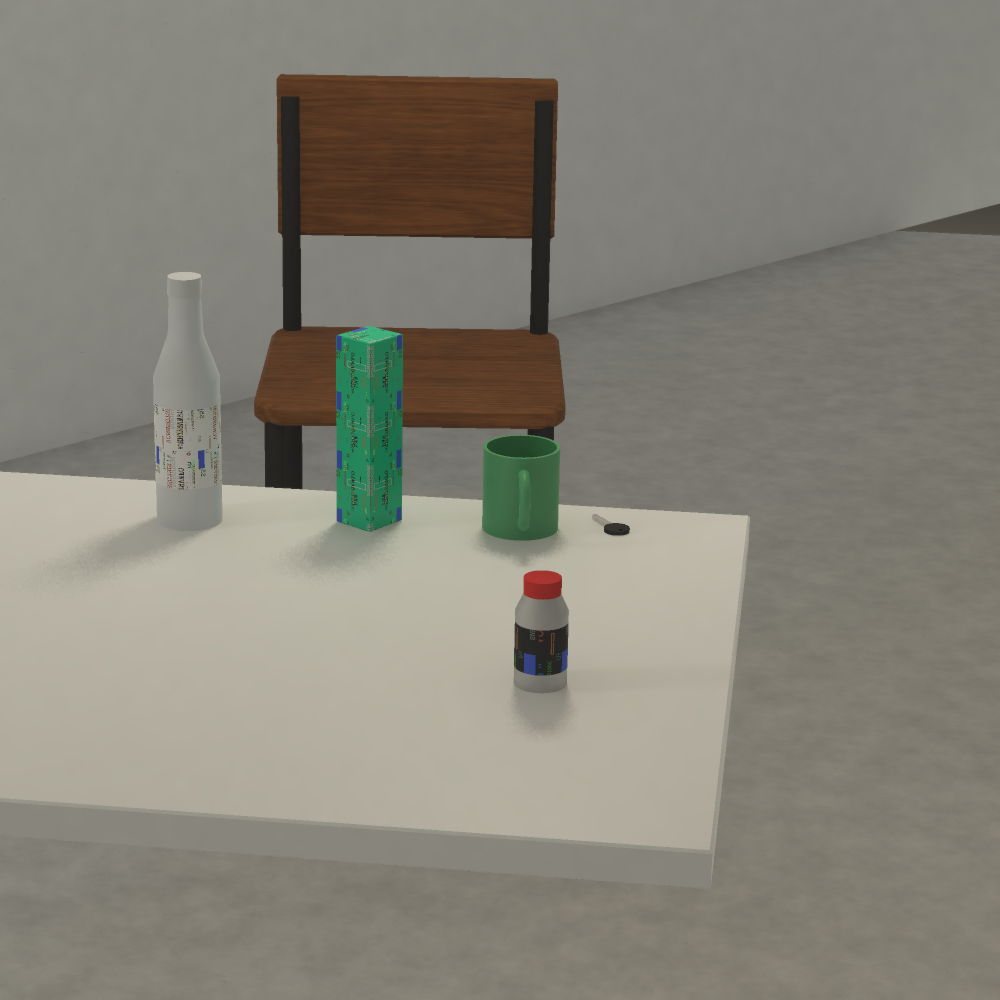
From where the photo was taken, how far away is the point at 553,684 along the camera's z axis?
80.96 inches

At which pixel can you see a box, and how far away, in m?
[369, 427], 2.361 m

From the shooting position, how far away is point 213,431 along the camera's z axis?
7.782ft

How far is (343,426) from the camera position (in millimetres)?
2383

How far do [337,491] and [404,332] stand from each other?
1.65m

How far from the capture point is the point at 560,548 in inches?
93.06

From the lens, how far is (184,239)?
5031mm

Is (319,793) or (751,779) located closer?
(319,793)

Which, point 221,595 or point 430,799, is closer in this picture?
point 430,799

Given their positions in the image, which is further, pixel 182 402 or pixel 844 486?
pixel 844 486

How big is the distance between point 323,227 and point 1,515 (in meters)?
1.64

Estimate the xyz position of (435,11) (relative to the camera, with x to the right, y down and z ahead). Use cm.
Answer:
(-13.2, -99.7, 535.8)

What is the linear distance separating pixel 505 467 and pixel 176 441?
0.30m

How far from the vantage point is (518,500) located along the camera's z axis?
93.24 inches

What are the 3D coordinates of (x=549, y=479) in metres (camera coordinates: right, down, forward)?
(0.045, -0.019, 2.373)

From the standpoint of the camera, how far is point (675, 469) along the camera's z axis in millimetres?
4877

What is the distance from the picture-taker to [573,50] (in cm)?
568.2

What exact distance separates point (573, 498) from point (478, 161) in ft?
3.03
